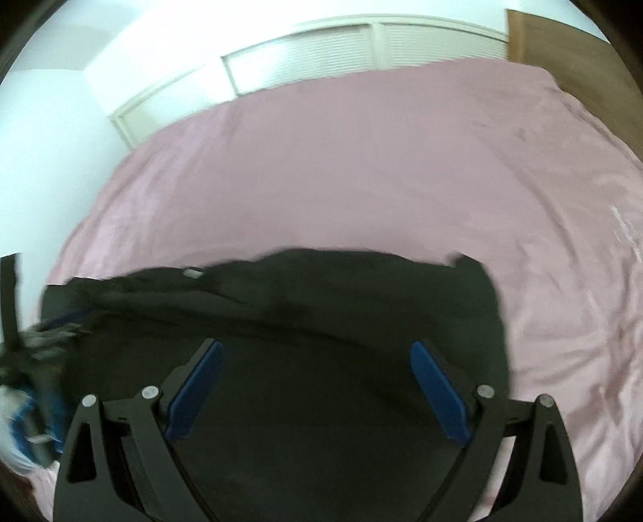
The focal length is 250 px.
**What's the distance to pixel (161, 90) from the camera position?**
About 79.1 cm.

**How far does pixel (199, 221) sit from pixel (446, 107)?**
About 56.2 cm.

**Next: depth of pixel (225, 74) minus depth of pixel (148, 255).**
About 44.3 cm.

**is pixel (308, 95) nearer to camera compared to pixel (446, 107)
Yes or no?**
No.

